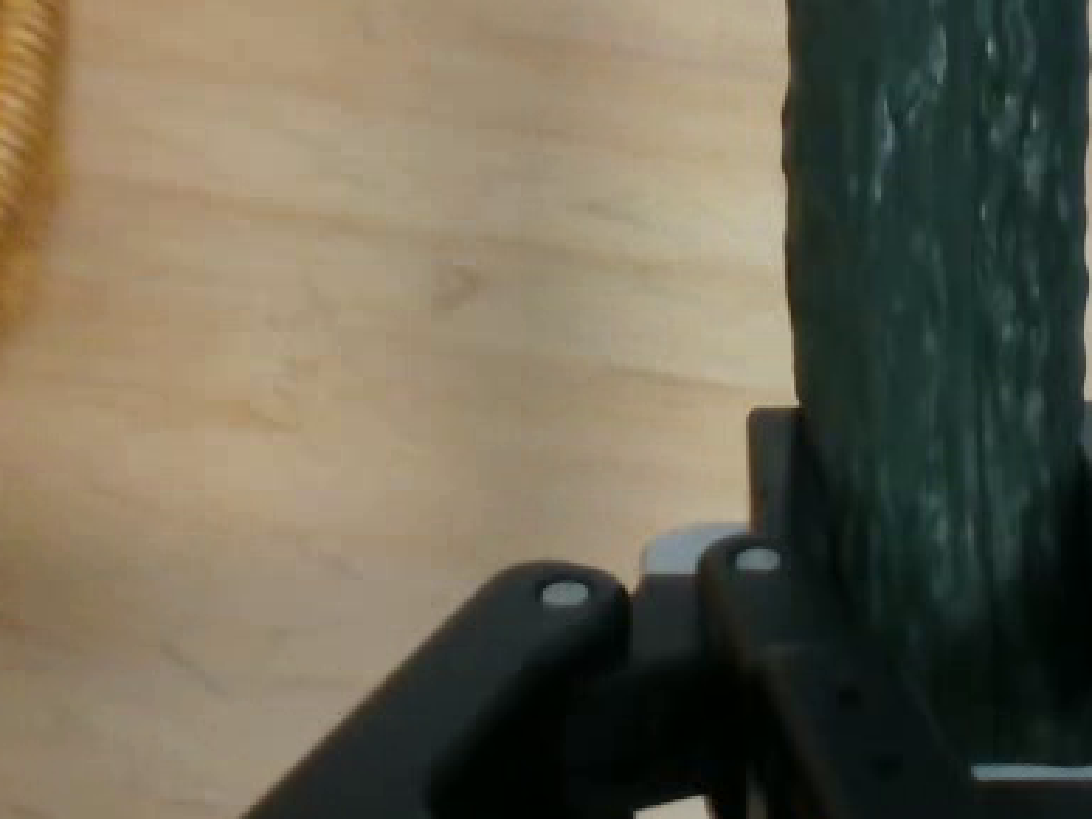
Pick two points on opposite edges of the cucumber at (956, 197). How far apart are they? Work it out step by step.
Physical size ≈ 3.1 cm
Edges: (786, 199), (1085, 197)
Size in the image = sqrt((1085 - 786)^2 + (199 - 197)^2) = 299 px
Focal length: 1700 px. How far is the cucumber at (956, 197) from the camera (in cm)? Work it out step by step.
Depth = focal length * physical size / size in the image = 1700 * 3.1 / 299 = 17.6 cm
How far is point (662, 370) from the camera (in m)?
0.351
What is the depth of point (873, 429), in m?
0.173
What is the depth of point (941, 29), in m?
0.169
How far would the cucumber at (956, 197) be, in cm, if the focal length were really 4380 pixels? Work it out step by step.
Depth = focal length * physical size / size in the image = 4380 * 3.1 / 299 = 45.4 cm
